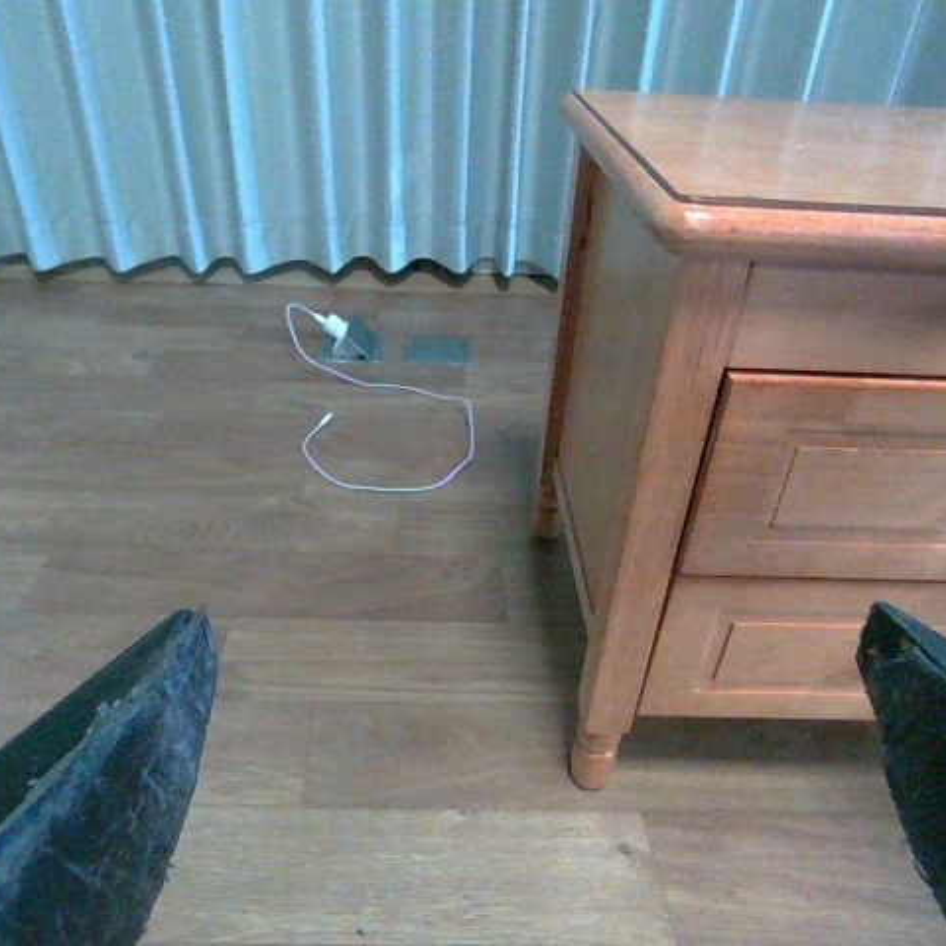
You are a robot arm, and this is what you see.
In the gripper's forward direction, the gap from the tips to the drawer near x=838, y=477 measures 34.1 centimetres.
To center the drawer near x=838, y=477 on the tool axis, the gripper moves 23.3 centimetres right and 16.8 centimetres down.
